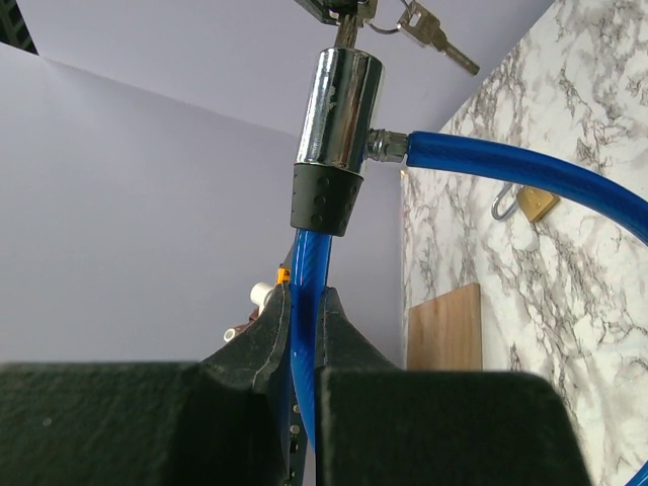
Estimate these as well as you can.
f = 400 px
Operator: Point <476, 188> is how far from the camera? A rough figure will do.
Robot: The depth is 77 cm.
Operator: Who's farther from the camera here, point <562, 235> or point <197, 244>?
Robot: Point <197, 244>.
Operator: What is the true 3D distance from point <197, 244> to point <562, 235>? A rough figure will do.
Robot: Close to 67 cm.
